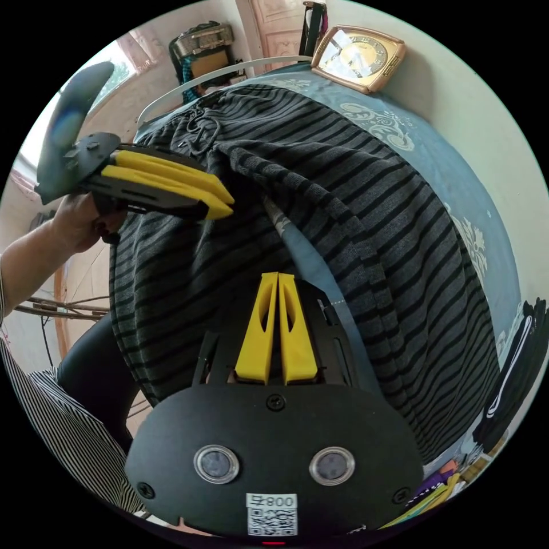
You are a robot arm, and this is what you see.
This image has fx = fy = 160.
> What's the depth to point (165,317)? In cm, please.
14cm.
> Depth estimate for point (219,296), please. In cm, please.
14cm.
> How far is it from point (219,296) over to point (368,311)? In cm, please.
13cm.
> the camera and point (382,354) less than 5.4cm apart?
No.
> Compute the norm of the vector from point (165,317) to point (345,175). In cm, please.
25cm.
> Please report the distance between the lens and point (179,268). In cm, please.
15cm.
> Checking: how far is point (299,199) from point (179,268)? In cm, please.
14cm.
